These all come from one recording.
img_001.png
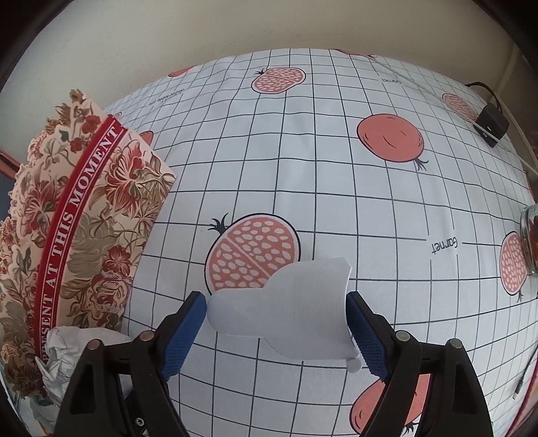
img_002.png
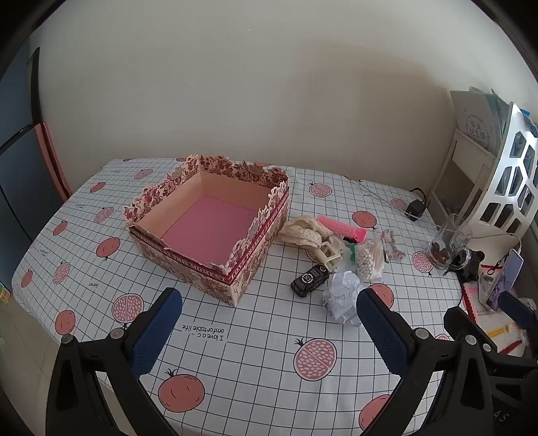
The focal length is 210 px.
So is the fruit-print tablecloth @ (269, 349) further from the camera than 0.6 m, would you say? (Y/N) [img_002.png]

N

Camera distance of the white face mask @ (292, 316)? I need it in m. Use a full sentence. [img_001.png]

The distance between the lens and the white face mask @ (292, 316) is 0.106 m.

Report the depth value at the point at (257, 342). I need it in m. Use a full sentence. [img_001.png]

From the lens, the point at (257, 342) is about 0.119 m away.

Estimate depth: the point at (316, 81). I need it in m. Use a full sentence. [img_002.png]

Looking through the camera, the point at (316, 81) is about 0.480 m away.

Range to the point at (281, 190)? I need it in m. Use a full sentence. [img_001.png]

Judging by eye, the point at (281, 190) is 0.147 m from the camera.

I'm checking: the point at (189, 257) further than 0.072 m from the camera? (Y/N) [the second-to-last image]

Y

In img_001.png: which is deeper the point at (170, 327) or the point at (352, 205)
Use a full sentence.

Given the point at (170, 327) and the point at (352, 205), the farther one from the lens is the point at (352, 205).

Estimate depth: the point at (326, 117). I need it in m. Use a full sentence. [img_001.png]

The camera sees the point at (326, 117) at a depth of 0.163 m.

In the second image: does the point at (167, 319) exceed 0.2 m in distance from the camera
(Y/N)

N

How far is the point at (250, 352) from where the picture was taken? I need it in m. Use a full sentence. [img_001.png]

The camera sees the point at (250, 352) at a depth of 0.118 m.

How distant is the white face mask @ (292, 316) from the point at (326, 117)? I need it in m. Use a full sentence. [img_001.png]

Going straight from the point at (326, 117) to the white face mask @ (292, 316) covers 0.167 m.

